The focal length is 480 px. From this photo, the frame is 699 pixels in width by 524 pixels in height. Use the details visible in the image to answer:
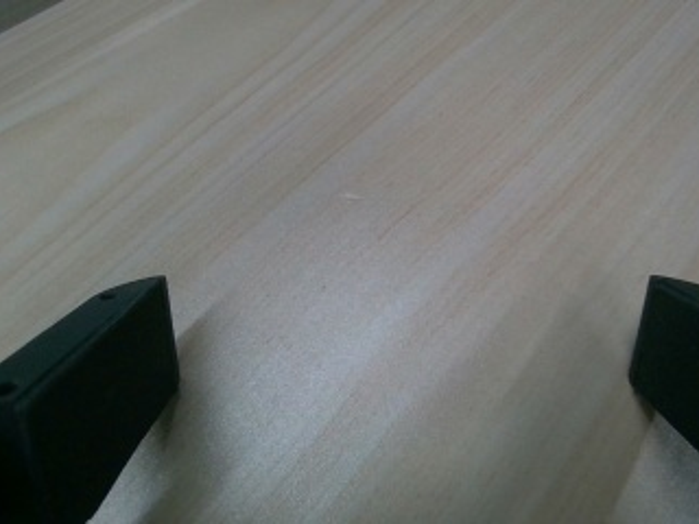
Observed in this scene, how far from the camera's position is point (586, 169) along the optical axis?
145mm

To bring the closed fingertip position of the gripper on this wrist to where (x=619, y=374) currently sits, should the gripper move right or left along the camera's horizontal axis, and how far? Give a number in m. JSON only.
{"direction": "right", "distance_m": 0.054}

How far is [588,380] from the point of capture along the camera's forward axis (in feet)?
0.375

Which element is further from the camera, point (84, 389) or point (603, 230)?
point (603, 230)

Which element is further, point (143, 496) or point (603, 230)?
point (603, 230)

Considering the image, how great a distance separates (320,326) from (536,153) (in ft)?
0.289

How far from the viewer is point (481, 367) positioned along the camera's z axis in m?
0.117

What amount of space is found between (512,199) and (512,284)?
0.029m

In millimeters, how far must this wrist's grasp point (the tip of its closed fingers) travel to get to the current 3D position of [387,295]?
15

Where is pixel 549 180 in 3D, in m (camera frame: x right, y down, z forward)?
(0.061, -0.025, 0.144)

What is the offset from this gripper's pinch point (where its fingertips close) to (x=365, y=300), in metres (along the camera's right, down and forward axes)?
(-0.007, 0.003, 0.014)

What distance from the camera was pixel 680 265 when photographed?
12.7 centimetres

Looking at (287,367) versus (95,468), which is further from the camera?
(287,367)

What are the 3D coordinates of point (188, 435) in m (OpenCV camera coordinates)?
(-0.032, 0.035, 0.096)

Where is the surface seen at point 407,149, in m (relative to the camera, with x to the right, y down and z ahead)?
(0.019, -0.036, 0.153)

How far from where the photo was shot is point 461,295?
12.7 cm

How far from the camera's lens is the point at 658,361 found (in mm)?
85

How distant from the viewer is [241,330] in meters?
0.126

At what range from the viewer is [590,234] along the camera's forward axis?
134 mm

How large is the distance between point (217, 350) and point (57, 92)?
126mm

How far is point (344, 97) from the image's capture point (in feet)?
0.549

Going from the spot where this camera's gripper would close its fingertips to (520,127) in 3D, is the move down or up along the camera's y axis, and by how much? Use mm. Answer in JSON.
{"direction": "up", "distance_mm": 52}

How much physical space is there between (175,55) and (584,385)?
18.0cm

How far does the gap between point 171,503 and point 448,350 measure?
0.231ft

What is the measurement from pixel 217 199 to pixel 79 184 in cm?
4.7
